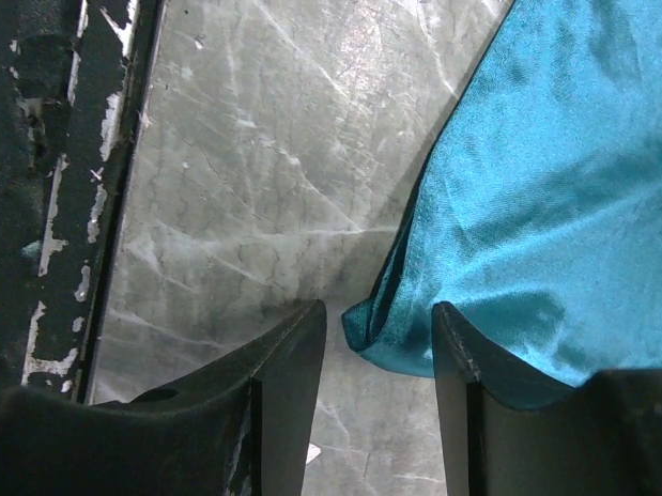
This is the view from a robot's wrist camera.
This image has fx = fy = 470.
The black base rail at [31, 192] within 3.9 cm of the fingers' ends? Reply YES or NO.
NO
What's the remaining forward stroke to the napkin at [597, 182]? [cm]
7 cm
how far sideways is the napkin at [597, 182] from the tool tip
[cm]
9 cm to the right
